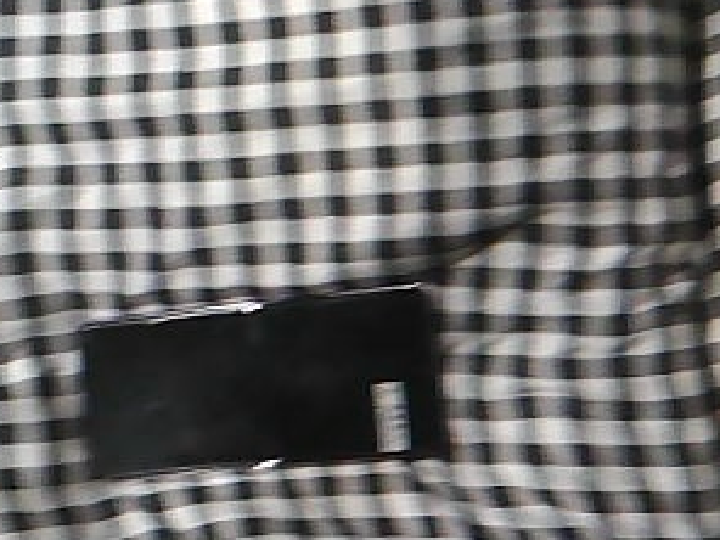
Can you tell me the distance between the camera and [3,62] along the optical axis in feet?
1.802

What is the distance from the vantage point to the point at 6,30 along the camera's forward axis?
550 mm

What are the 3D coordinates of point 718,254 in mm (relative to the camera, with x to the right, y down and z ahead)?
(156, -7, 517)

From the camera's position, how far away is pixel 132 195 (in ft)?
1.751

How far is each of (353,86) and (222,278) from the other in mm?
105

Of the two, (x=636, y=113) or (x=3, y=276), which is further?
(x=3, y=276)

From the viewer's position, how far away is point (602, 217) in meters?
0.481

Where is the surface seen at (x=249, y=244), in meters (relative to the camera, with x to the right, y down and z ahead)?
(-0.047, -0.011, 0.524)

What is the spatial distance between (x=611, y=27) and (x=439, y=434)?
0.186m

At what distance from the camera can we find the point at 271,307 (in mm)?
532

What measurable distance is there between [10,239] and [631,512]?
0.298 metres

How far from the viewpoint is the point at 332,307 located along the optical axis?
0.524m

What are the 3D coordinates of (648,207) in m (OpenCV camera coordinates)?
(0.117, -0.025, 0.484)

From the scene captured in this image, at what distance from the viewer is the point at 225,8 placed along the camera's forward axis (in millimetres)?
512

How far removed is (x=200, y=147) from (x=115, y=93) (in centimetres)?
4.6

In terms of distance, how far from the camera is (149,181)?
1.738 feet

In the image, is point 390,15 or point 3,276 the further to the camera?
point 3,276

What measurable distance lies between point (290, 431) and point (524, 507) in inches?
4.35

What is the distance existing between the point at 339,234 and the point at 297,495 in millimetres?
125

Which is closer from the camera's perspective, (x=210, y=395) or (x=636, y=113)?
(x=636, y=113)

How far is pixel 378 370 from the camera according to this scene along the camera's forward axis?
523 millimetres
